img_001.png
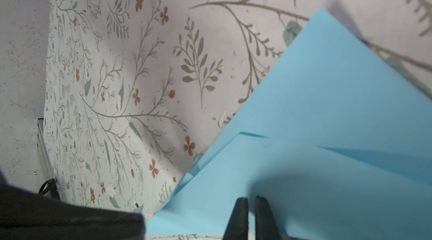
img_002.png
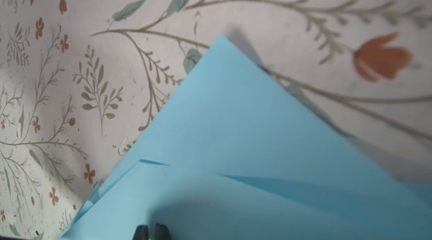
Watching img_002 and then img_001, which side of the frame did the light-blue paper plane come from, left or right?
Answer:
Left.
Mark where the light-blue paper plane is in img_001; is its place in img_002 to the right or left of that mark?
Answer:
Left.
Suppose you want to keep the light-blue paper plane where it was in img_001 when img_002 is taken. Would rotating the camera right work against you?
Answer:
Yes.
